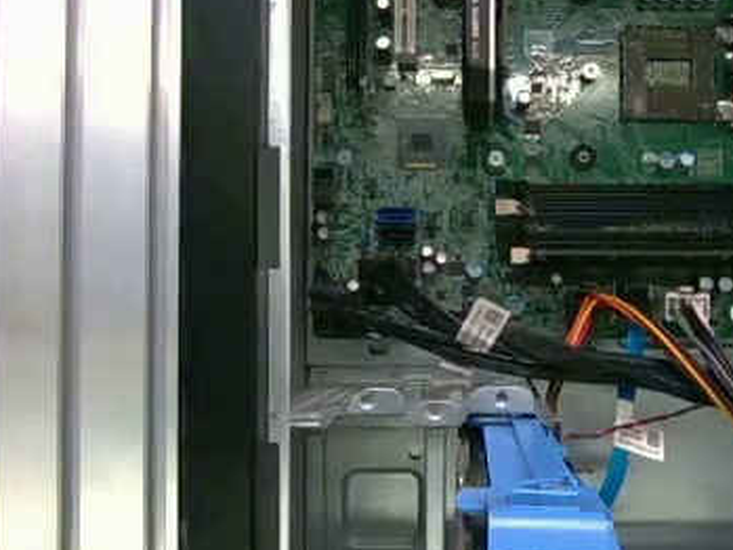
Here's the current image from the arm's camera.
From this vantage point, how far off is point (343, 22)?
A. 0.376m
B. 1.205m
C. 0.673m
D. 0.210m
A. 0.376m
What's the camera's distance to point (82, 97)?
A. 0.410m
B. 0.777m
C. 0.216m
A. 0.410m
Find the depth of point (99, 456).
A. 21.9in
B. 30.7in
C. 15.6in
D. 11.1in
C. 15.6in
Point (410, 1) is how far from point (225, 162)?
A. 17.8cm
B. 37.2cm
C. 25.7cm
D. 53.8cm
A. 17.8cm
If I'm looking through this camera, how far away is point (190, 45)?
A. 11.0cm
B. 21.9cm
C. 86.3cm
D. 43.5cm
B. 21.9cm
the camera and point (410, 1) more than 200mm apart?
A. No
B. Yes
B. Yes
